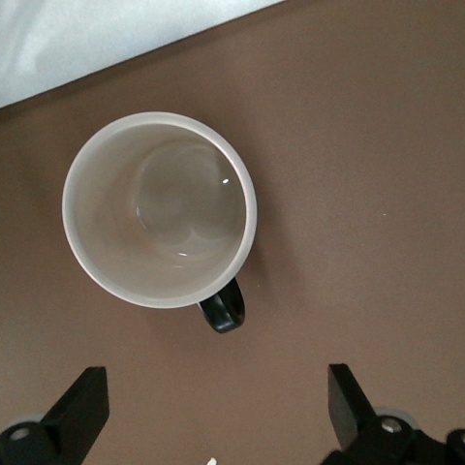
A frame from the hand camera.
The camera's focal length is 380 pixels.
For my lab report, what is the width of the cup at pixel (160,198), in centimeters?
9.5 centimeters
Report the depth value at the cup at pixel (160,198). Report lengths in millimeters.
265 millimeters
